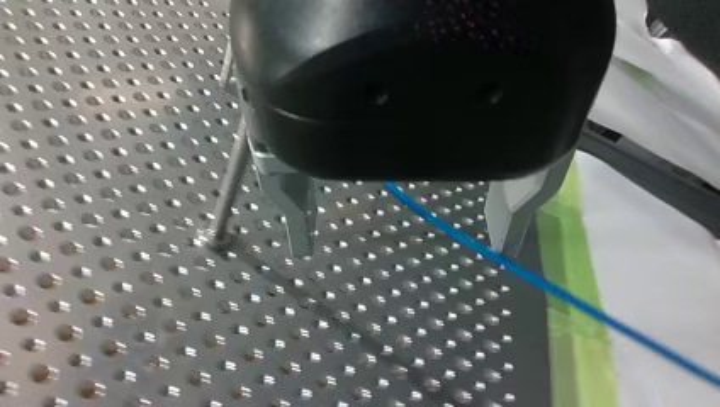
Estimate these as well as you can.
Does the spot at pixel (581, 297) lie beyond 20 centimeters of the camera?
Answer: Yep
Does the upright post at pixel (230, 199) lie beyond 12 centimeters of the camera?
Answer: Yep
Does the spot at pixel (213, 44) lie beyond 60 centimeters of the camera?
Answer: Nope
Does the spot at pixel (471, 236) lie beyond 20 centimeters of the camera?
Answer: Yep
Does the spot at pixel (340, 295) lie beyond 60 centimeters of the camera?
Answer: Nope
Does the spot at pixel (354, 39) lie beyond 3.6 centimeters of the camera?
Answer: Yep
